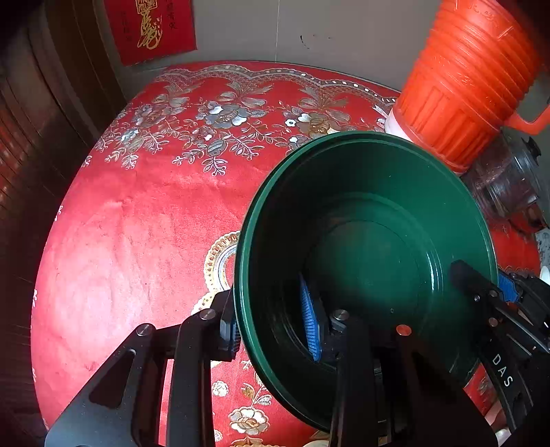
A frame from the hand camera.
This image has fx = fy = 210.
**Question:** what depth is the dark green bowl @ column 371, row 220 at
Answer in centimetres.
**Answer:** 15.0

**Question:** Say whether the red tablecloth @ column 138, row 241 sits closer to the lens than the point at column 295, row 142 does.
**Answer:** Yes.

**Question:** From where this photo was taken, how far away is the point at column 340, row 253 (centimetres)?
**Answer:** 14.2

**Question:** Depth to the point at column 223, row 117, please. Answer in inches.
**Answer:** 8.1

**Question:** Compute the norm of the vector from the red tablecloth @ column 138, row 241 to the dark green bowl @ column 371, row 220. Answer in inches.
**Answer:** 7.3

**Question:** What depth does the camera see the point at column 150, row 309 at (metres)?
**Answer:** 0.125

